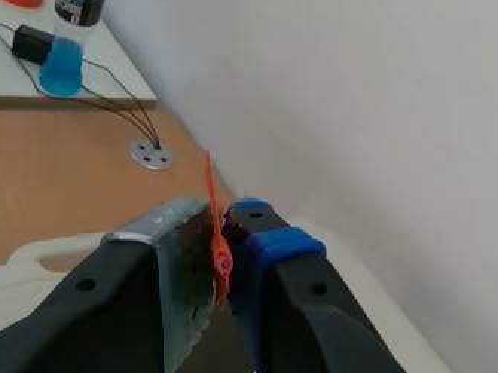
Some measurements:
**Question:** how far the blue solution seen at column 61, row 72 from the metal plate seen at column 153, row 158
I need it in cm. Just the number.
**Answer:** 20.6

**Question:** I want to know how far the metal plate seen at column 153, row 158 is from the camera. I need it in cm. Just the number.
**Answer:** 98.0

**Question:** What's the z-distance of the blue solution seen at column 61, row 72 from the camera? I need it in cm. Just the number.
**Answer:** 95.6

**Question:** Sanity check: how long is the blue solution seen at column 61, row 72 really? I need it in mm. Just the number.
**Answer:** 90

